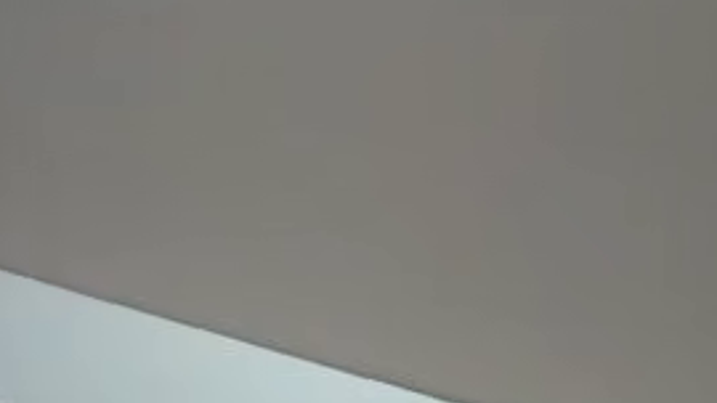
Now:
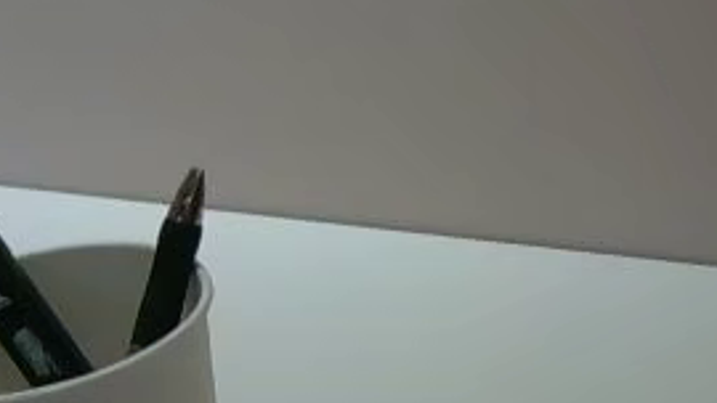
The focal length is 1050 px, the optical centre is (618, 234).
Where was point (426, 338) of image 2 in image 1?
out of view
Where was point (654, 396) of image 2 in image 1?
out of view
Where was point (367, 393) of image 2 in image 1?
out of view
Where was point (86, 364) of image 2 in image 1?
out of view
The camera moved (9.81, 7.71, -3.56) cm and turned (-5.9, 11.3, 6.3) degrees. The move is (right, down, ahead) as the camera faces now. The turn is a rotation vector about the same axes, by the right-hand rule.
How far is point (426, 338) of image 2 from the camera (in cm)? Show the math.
Same point in image 1: out of view, so can't triangulate
Depth by eye ≈ 49.1 cm
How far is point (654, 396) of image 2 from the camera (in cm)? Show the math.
Same point in image 1: out of view, so can't triangulate
Depth by eye ≈ 45.0 cm
